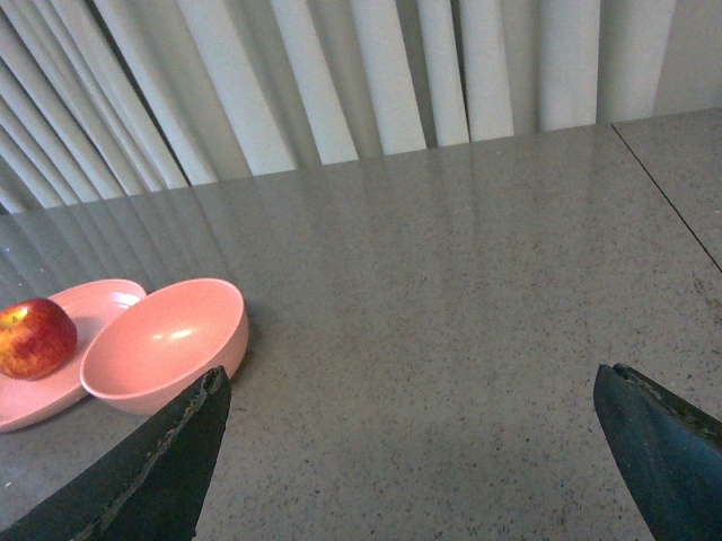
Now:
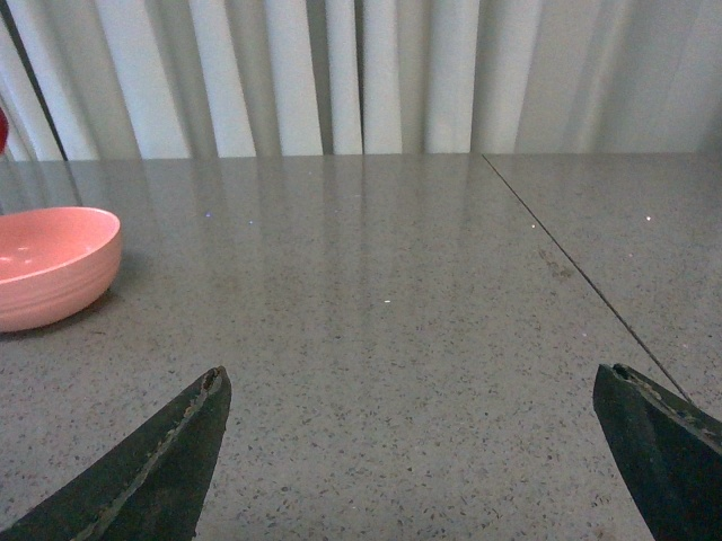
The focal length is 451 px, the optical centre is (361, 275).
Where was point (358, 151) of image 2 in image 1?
[464, 139]
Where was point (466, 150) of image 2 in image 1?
[591, 120]
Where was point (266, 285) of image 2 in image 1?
[384, 346]
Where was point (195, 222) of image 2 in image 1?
[309, 259]
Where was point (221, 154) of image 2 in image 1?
[324, 161]
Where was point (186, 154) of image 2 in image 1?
[292, 166]
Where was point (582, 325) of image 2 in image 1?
out of view
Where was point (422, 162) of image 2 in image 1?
[538, 147]
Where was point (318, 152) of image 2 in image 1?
[421, 146]
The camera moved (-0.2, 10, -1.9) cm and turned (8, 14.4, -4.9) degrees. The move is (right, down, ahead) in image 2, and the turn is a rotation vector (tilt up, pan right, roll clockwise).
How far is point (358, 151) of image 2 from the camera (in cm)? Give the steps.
Match in image 1: (464, 139)
Lens distortion: small
Corrected for the turn = (464, 139) rotated by (-8, -14.4, 4.9) degrees = (355, 212)
Shift in y = 212 - 151 = 61 px
Pixels from centre = 212 - 275 = -63 px
Depth = (focal length * move down - pixels from centre * move ahead) / shift = (451 * 10 - (-63) * (-1.9)) / 61 = (4510 - 119.7) / 61 = 4390.3 / 61 = 72.0 cm
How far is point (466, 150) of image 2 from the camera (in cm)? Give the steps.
Match in image 1: (591, 120)
Lens distortion: small
Corrected for the turn = (591, 120) rotated by (-8, -14.4, 4.9) degrees = (465, 211)
Shift in y = 211 - 150 = 61 px
Pixels from centre = 211 - 275 = -64 px
Depth = (focal length * move down - pixels from centre * move ahead) / shift = (451 * 10 - (-64) * (-1.9)) / 61 = (4510 - 121.6) / 61 = 4388.4 / 61 = 71.9 cm
